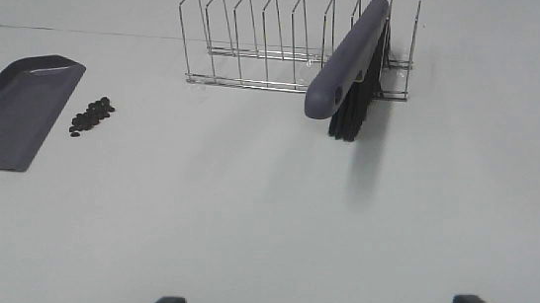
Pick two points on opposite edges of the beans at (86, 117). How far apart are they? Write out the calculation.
Actual size ≈ 6.1 cm
Edges: (69, 130), (110, 102)
Size in the image = √((110 − 69)² + (130 − 102)²) = 50 px
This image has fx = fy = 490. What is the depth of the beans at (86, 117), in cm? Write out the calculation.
Distance = focal length × actual size ÷ size in the image = 490 × 6.1 ÷ 50 = 59.8 cm
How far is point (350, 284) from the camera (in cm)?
43.7
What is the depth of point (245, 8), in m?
0.812
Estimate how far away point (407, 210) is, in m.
0.500
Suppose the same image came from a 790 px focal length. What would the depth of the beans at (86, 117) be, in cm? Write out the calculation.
Distance = focal length × actual size ÷ size in the image = 790 × 6.1 ÷ 50 = 96.4 cm
